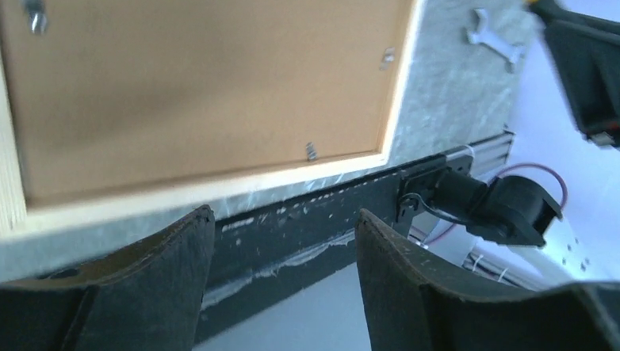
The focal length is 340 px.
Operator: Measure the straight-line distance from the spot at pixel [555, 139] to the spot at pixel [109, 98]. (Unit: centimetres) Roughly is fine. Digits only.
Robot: 74
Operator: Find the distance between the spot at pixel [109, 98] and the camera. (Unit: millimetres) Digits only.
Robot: 192
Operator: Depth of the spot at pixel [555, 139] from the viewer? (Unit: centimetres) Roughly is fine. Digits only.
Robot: 65
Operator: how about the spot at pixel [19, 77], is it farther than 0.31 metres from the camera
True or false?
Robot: false
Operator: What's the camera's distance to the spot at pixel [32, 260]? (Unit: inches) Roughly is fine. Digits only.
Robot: 8
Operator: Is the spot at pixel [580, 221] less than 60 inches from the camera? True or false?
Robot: true
